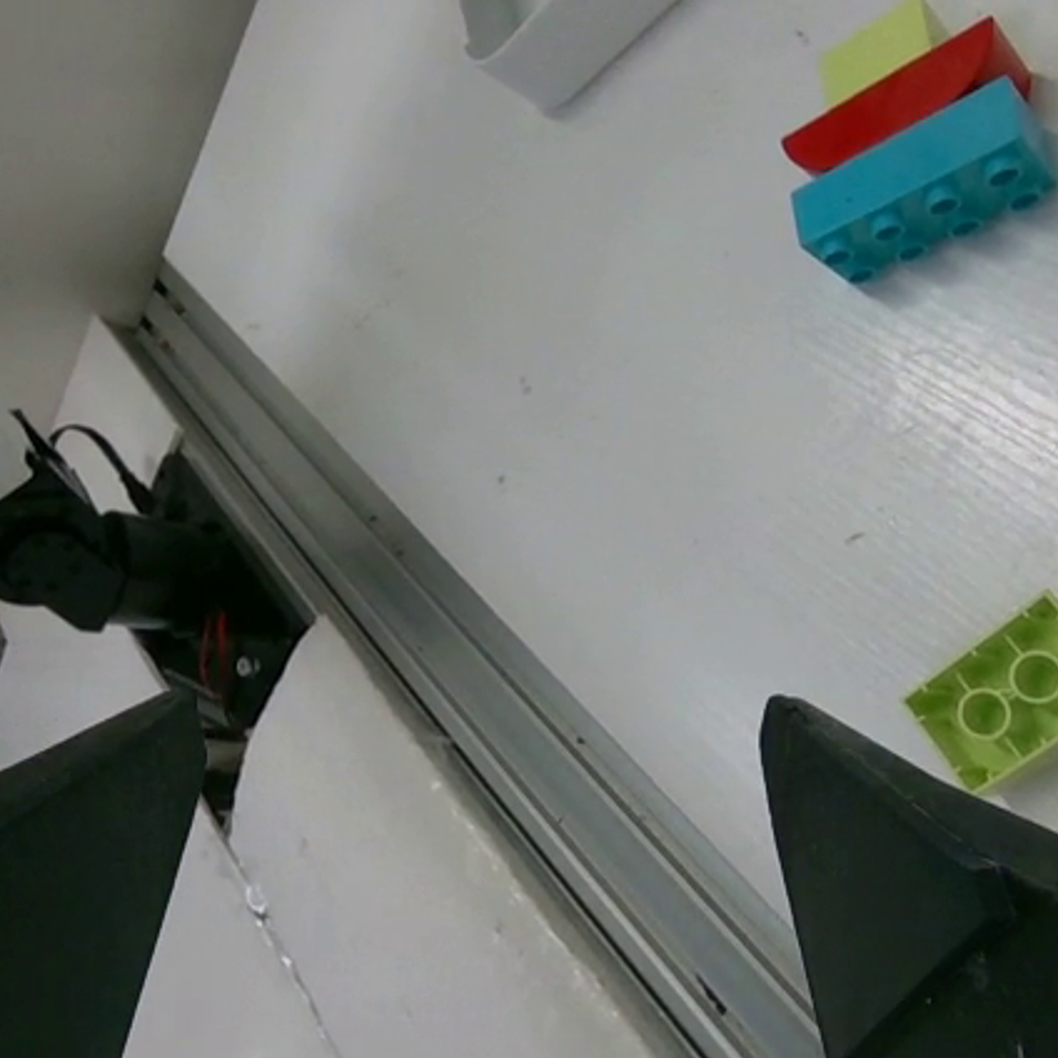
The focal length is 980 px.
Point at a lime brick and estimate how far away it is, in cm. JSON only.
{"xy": [1016, 694], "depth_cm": 24.3}
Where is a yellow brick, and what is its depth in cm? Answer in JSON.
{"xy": [879, 46], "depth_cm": 27.9}
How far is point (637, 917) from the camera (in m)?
0.350
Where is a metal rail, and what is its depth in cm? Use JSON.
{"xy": [520, 749], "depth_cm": 39.7}
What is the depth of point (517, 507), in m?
0.407
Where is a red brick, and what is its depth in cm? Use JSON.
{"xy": [902, 96], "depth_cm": 27.3}
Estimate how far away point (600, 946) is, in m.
0.354
